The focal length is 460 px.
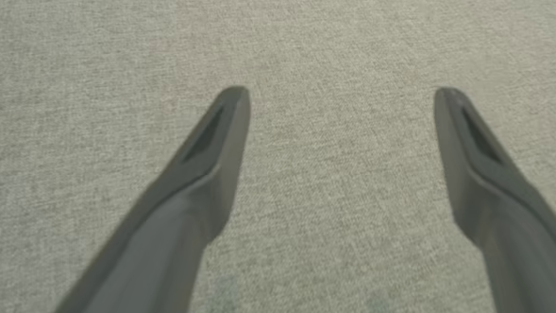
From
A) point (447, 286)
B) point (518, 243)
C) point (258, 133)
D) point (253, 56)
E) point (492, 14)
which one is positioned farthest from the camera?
point (492, 14)

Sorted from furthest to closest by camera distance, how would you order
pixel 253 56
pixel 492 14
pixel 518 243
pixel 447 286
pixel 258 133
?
pixel 492 14 → pixel 253 56 → pixel 258 133 → pixel 447 286 → pixel 518 243

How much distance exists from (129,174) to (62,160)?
0.93 inches

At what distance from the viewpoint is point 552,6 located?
0.278m

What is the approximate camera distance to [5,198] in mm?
156

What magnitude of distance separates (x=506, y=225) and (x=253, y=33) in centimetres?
17.3

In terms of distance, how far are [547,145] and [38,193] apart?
19.9cm

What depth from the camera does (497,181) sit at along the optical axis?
80 mm

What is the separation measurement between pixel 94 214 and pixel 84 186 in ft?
0.038

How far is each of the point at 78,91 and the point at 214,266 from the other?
3.66 inches

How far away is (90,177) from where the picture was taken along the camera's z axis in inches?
6.47

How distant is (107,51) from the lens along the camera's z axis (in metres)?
0.205

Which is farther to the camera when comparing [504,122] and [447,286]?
[504,122]

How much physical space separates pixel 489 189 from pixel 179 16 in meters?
0.188

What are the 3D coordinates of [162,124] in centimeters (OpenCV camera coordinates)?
(-4.3, -1.3, 18.1)

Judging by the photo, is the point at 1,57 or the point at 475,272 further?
the point at 1,57

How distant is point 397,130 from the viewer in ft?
0.624

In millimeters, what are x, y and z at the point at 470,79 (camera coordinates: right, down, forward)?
(95, -37, 216)

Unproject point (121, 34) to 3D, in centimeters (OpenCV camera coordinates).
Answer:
(-7.2, -5.6, 21.5)

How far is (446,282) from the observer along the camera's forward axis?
15.2cm

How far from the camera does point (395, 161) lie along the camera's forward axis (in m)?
0.180

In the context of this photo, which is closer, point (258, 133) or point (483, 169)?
point (483, 169)

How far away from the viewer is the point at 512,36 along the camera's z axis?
0.246m
